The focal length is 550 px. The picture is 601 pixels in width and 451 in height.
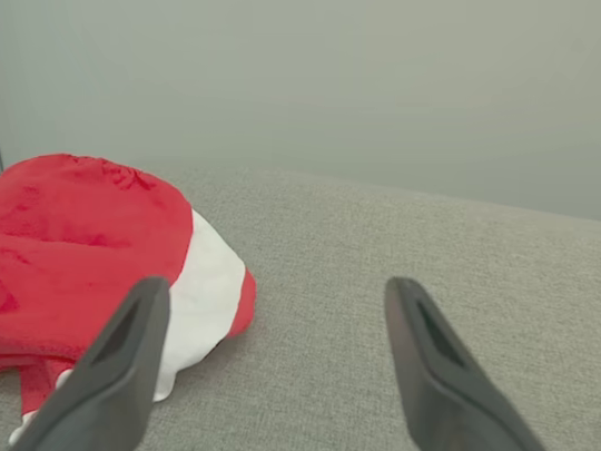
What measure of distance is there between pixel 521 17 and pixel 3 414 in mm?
689

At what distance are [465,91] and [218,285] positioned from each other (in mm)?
547

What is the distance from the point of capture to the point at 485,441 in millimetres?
75

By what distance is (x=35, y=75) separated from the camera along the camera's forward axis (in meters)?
0.803

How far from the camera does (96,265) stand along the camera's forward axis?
27.2 centimetres

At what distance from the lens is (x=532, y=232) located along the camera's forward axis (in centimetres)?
43.4

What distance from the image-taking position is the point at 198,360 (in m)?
0.239

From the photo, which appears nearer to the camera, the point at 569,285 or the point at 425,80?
the point at 569,285

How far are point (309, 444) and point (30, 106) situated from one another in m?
0.786

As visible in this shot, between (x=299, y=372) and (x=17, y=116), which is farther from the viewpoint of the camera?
(x=17, y=116)

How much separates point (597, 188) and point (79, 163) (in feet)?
2.213

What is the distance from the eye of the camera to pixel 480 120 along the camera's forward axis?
2.442 feet

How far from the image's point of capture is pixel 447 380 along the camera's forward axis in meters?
0.084

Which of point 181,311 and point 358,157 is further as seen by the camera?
point 358,157

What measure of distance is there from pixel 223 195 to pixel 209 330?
0.683 feet

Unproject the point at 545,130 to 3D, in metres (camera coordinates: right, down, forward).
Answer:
(0.315, -0.121, 0.740)

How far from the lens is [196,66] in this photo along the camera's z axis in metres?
0.765

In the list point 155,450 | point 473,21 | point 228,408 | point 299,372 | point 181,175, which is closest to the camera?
point 155,450

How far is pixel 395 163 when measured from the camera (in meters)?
0.787

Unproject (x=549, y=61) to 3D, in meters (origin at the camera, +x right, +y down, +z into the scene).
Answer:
(0.302, -0.198, 0.702)

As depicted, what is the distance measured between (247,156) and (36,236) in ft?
1.721

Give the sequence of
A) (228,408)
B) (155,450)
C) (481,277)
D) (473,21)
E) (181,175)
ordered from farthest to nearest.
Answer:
(473,21)
(181,175)
(481,277)
(228,408)
(155,450)

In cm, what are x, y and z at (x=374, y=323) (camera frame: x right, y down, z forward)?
(4.1, 5.5, 30.4)
